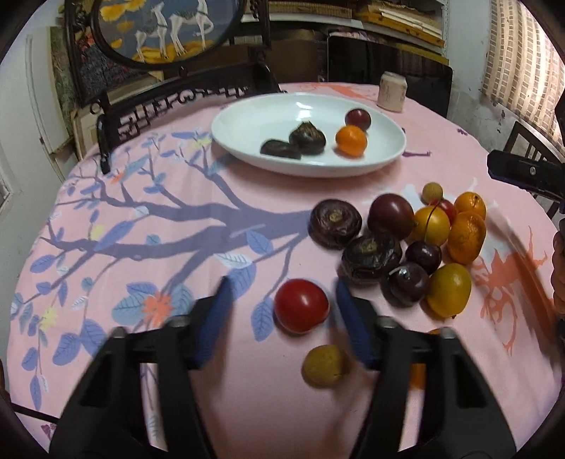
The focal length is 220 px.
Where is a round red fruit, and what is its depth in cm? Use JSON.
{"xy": [301, 305], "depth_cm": 10.8}
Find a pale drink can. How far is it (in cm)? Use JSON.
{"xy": [392, 92], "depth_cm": 37.1}
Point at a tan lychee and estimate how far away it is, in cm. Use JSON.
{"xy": [325, 365], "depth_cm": 8.8}
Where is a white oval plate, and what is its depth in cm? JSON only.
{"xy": [247, 124], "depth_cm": 29.4}
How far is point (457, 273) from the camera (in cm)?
10.5
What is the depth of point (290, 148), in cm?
20.0
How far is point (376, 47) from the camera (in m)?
1.55
